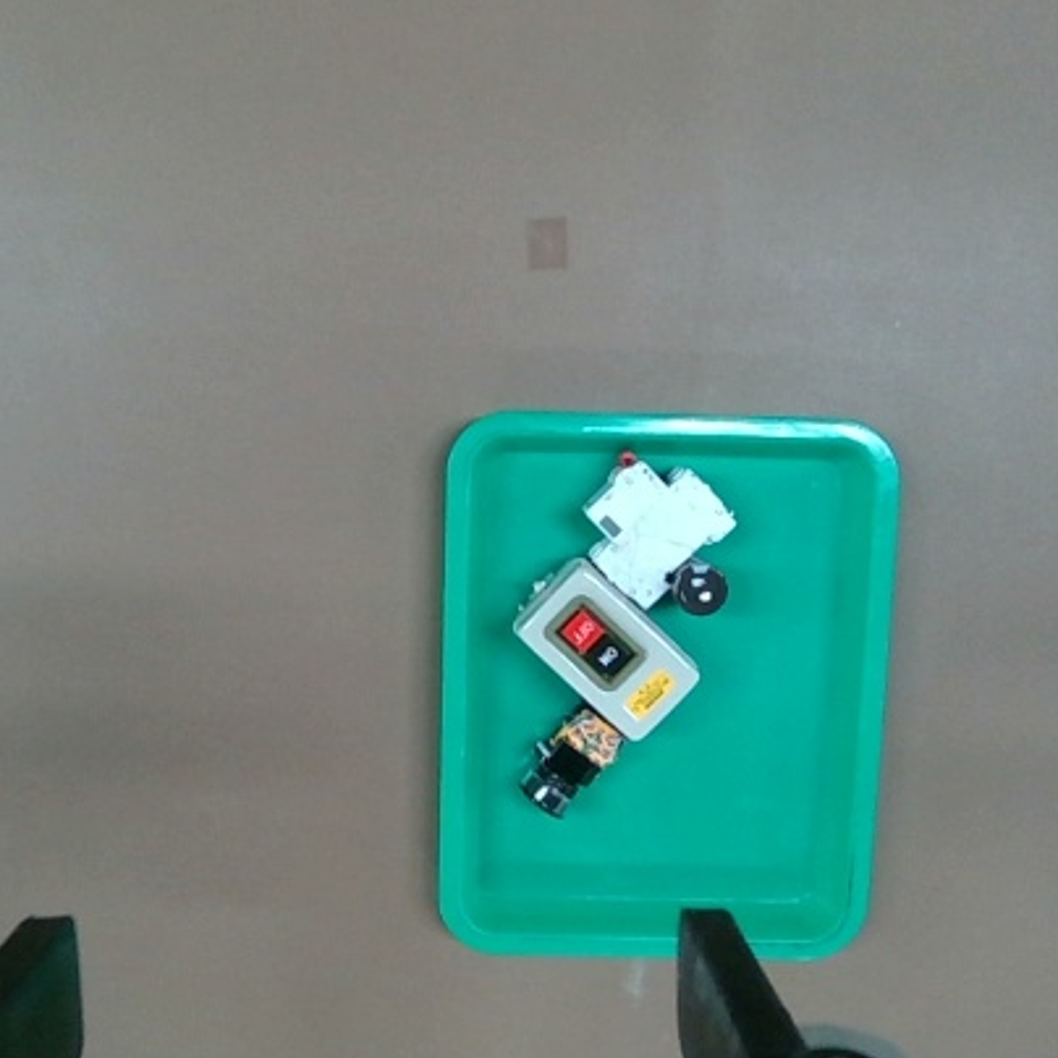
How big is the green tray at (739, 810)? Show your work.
Physical size: about 32.7 cm
Edges: (659, 954), (674, 417)
Size in the image = sqrt((674 - 659)^2 + (954 - 417)^2) = 537 px
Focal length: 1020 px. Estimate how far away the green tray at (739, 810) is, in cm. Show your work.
Depth = focal length * physical size / size in the image = 1020 * 32.7 / 537 = 62.1 cm
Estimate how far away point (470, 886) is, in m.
0.625
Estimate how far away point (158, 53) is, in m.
0.581
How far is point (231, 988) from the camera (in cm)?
65.3
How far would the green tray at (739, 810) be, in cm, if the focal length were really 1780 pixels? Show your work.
Depth = focal length * physical size / size in the image = 1780 * 32.7 / 537 = 108.4 cm
